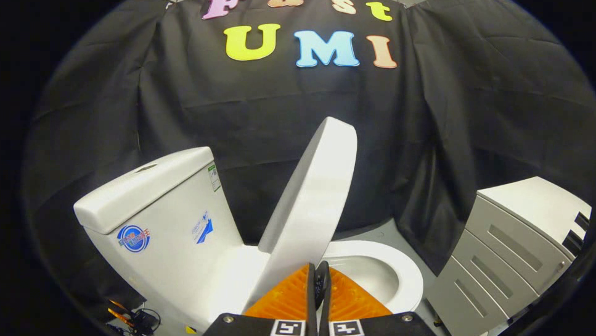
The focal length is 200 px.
How do point (309,115) and the white tank at (156,218) compare, which is closer to the camera?
The white tank at (156,218)
how far away is point (273,98) from the camera in this shot
No need to be exact.
0.96 meters
Farther one, point (368,226) or point (188,145)?
Point (368,226)
Say whether point (395,257) is located less than 0.2 meters from the camera that shot this.
No
Looking at this photo, what's the depth of point (439,55)? No need to be exact.
0.79 meters
